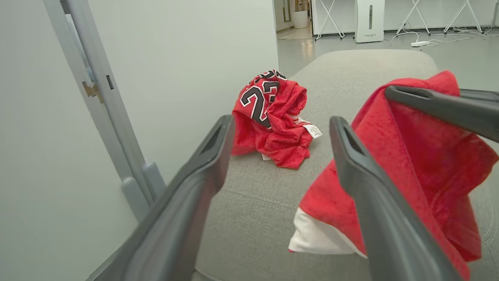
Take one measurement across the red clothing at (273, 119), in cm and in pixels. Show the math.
Actual size ≈ 14.0 cm
Edge pixels: (266, 155), (282, 75)
Apparent size = sqrt((282 - 266)^2 + (155 - 75)^2) = 82 px
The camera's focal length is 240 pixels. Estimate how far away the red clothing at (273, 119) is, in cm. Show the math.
Depth = focal length * actual size / apparent size = 240 * 14.0 / 82 = 41.0 cm
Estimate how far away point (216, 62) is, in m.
0.903
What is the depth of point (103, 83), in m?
0.546
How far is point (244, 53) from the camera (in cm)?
107.6
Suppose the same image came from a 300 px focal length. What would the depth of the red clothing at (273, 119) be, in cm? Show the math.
Depth = focal length * actual size / apparent size = 300 * 14.0 / 82 = 51.2 cm
